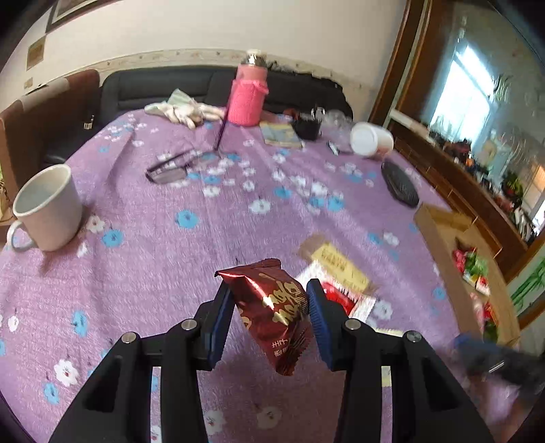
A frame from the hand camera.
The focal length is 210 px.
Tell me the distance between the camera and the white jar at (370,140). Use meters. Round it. 0.43
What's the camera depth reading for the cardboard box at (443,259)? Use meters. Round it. 0.23
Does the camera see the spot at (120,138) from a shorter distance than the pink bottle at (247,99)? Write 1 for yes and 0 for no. 1
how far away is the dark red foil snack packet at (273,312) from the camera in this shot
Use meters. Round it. 0.10
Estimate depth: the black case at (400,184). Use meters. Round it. 0.34
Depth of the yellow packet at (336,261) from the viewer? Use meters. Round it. 0.20
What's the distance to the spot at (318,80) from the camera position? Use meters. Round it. 1.23
